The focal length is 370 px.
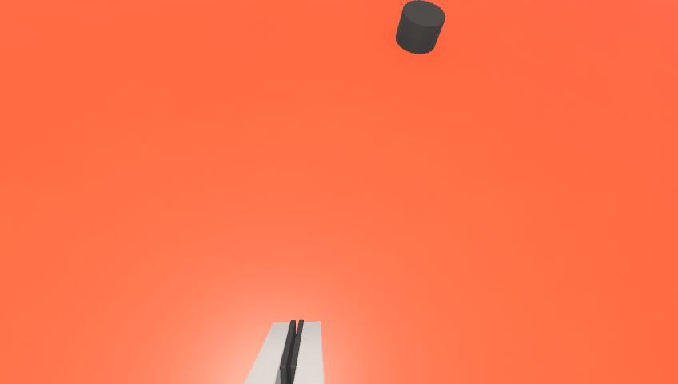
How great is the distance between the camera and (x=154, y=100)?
141 mm

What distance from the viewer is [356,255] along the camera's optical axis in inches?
4.61

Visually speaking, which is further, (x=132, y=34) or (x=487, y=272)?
(x=132, y=34)

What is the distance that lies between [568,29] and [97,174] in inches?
9.02

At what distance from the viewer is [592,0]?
0.214m

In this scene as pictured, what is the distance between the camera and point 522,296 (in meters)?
0.116

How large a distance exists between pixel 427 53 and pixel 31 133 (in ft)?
0.527

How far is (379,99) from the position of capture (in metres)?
0.154

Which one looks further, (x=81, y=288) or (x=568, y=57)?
(x=568, y=57)

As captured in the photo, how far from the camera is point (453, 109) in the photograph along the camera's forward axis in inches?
6.12

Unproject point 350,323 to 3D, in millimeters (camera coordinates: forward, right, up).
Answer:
(106, 3, -38)

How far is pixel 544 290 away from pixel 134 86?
0.537 feet

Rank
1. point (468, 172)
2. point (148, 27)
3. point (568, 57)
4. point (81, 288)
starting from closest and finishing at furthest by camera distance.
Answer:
point (81, 288), point (468, 172), point (148, 27), point (568, 57)

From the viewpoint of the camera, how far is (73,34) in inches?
6.06

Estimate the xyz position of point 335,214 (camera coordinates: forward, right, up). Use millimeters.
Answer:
(124, -1, -8)

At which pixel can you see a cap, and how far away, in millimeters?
(420,26), 160 millimeters

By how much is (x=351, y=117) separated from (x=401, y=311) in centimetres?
7.6

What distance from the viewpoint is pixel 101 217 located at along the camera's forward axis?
115 millimetres
